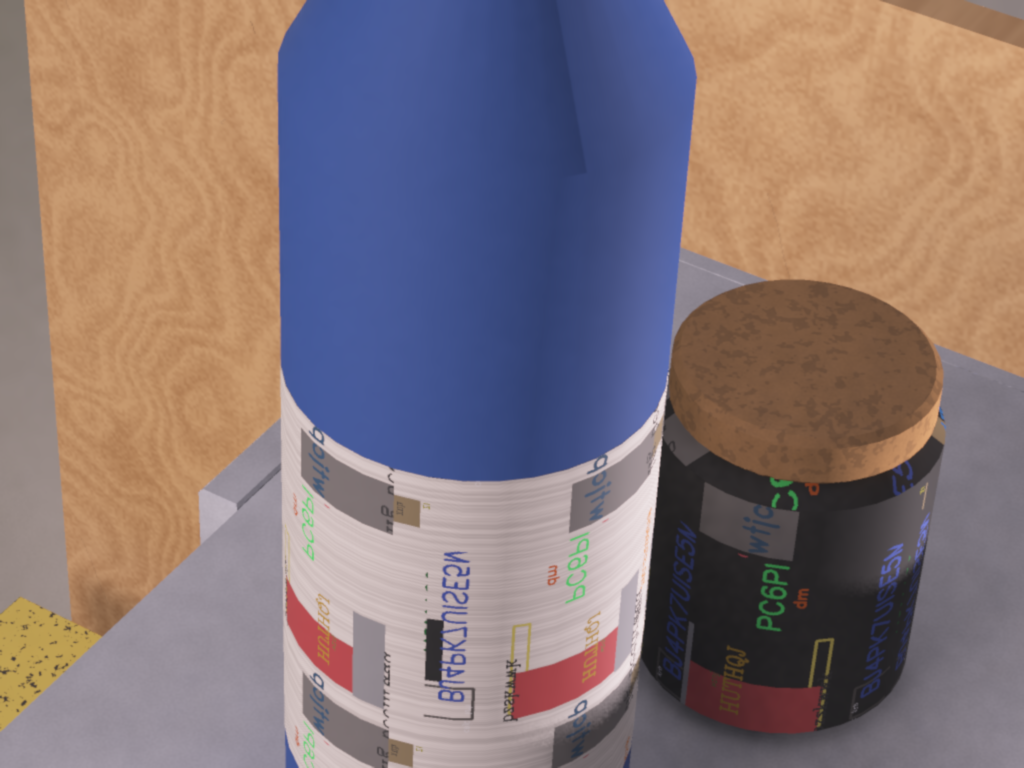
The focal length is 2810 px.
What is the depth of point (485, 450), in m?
0.60
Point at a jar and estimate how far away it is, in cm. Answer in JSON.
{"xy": [792, 505], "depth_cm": 70.8}
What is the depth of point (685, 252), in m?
0.94
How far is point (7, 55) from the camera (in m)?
3.71
